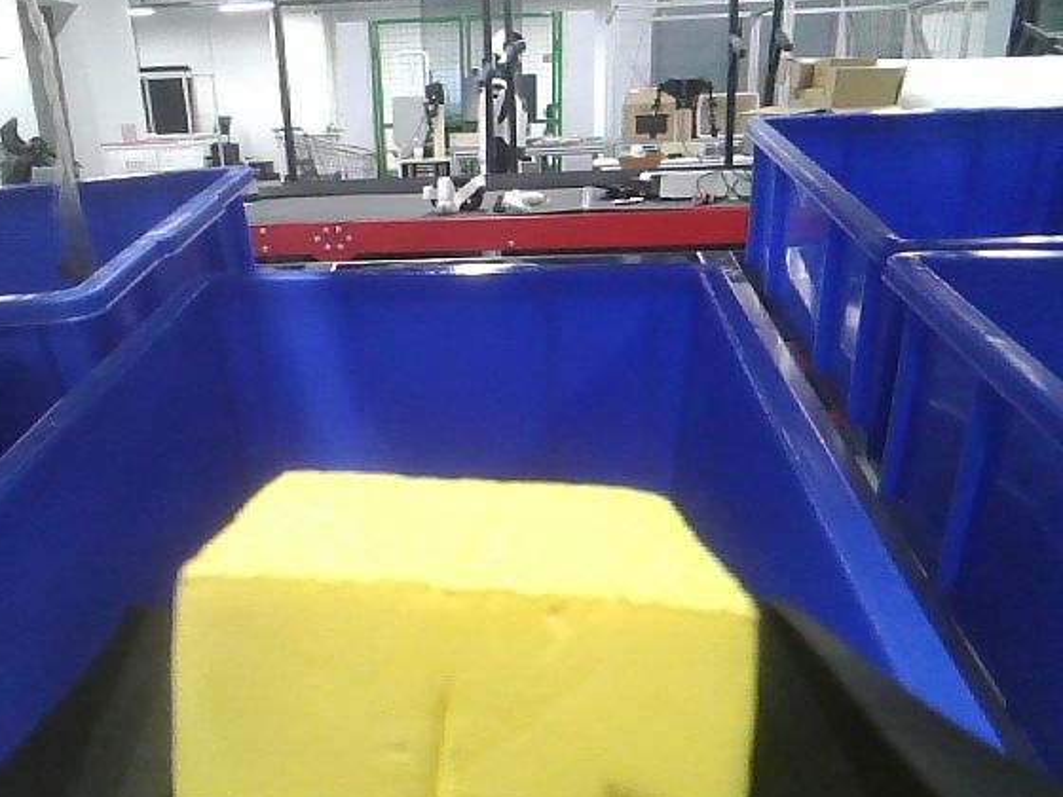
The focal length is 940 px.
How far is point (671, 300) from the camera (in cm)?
61.7
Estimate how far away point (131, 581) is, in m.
0.490
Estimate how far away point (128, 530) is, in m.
0.488
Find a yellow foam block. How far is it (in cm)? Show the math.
Pixel: (452, 687)
Edges: (175, 685), (754, 685)
Apparent size = 754 - 175 = 579 px
True size: about 5.0 cm
Depth = focal length * true size / apparent size = 940 * 5.0 / 579 = 8.1 cm
